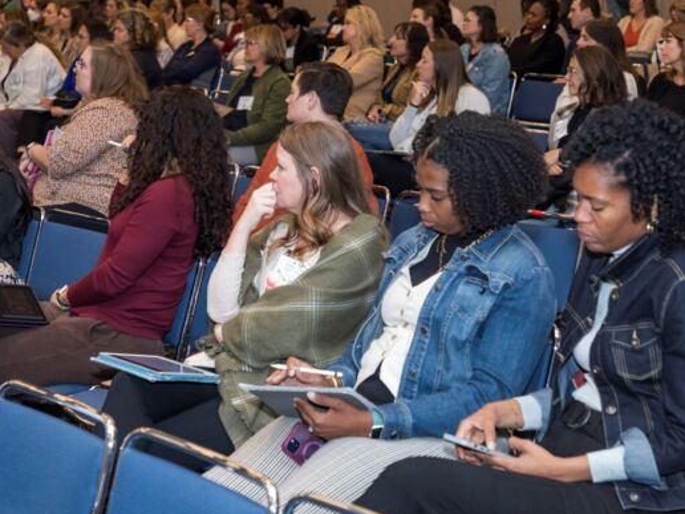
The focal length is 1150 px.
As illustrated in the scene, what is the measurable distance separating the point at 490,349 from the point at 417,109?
3868 millimetres

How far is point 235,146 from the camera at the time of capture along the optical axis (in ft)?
22.1

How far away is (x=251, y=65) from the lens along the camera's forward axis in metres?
7.40

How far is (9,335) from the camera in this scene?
3.57 meters

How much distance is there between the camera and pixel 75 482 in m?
2.34

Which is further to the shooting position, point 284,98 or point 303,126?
point 284,98

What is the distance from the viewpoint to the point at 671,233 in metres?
2.35

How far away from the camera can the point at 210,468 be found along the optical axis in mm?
2895

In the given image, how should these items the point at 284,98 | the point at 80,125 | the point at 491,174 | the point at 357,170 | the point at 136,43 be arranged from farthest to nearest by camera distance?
the point at 136,43 → the point at 284,98 → the point at 80,125 → the point at 357,170 → the point at 491,174

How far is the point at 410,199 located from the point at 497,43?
360 centimetres

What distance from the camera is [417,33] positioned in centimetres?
747

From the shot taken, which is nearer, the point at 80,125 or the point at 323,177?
the point at 323,177

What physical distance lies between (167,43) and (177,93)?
295 inches

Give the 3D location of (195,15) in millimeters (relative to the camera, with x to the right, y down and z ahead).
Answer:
(-1255, -2066, 9846)

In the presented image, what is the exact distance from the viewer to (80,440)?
7.67 feet

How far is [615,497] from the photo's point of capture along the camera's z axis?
2278mm

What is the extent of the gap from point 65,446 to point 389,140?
4.49m

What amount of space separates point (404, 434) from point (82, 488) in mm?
729

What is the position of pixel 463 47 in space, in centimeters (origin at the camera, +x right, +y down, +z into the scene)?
(88, -152, 834)

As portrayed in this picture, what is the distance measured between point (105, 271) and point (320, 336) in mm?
900

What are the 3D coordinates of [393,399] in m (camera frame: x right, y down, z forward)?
(0.12, 0.34, 2.75)

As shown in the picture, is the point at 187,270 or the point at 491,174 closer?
the point at 491,174

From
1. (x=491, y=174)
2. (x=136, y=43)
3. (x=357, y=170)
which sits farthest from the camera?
(x=136, y=43)
